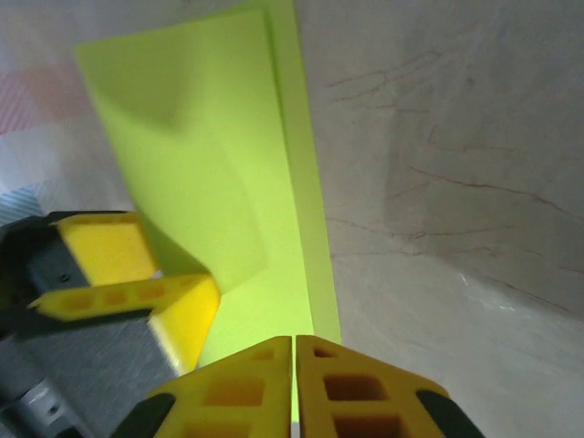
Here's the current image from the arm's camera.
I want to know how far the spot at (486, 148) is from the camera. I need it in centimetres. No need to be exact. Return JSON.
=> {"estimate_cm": 8}
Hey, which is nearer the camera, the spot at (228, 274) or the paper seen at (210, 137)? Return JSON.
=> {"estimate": "paper seen at (210, 137)"}
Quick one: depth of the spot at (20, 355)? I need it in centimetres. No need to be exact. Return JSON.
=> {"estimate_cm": 11}
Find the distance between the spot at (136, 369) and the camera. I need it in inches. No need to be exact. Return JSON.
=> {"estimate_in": 5}
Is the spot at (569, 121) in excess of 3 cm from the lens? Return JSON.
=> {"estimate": true}
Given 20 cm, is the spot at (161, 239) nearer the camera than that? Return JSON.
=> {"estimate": true}
